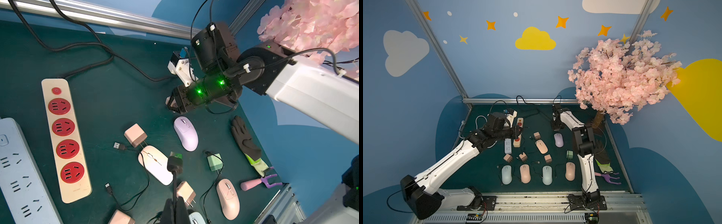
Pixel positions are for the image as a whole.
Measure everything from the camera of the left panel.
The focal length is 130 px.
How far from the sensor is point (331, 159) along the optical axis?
50.3 cm

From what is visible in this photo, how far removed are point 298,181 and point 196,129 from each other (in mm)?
524

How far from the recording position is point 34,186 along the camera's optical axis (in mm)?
207

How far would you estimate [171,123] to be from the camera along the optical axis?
0.425 meters

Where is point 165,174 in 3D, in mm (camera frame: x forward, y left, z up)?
(328, 37, -151)

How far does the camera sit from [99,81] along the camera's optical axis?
0.365 metres

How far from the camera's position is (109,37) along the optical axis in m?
0.441

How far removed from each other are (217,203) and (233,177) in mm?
114

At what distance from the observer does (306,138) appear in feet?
1.801

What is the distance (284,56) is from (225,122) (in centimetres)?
37.7

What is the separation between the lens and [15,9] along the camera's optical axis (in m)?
0.271

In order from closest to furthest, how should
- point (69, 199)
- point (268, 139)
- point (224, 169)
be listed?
point (69, 199), point (224, 169), point (268, 139)

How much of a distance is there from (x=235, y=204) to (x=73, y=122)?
0.467 m

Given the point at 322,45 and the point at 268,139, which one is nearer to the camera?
the point at 322,45

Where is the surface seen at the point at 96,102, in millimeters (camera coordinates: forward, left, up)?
(338, 212, 22)

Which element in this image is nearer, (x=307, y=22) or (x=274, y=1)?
(x=307, y=22)

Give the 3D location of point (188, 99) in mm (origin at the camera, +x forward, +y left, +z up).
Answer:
(330, -20, 26)

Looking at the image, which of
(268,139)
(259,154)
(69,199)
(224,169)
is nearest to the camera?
(69,199)

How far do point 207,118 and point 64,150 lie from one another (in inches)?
16.67

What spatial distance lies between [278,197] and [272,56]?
58.4 centimetres

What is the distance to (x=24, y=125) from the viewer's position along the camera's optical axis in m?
0.253

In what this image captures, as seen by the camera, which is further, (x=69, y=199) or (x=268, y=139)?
(x=268, y=139)

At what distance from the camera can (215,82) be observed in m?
0.270
